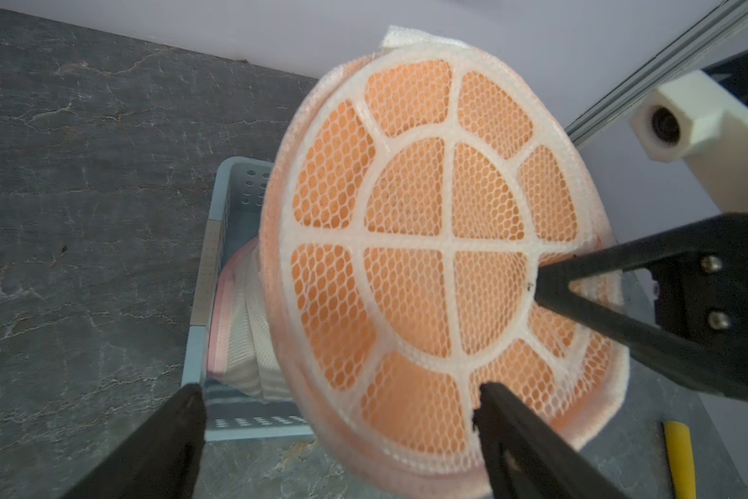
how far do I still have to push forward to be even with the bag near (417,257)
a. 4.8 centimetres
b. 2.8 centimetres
a
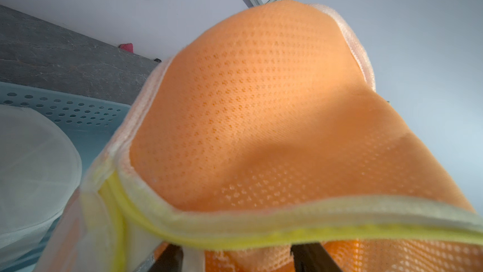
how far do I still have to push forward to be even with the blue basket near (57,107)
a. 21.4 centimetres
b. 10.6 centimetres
a
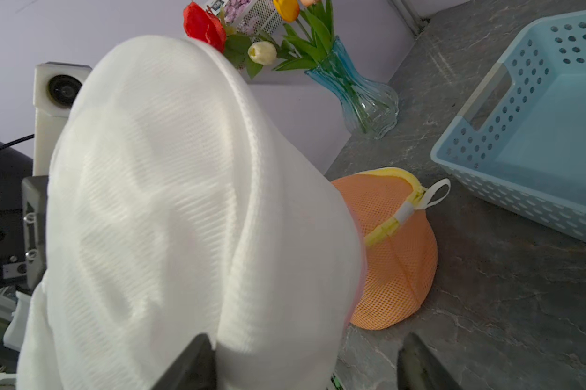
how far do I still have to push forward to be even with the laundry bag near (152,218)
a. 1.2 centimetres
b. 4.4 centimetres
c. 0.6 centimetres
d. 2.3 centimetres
d
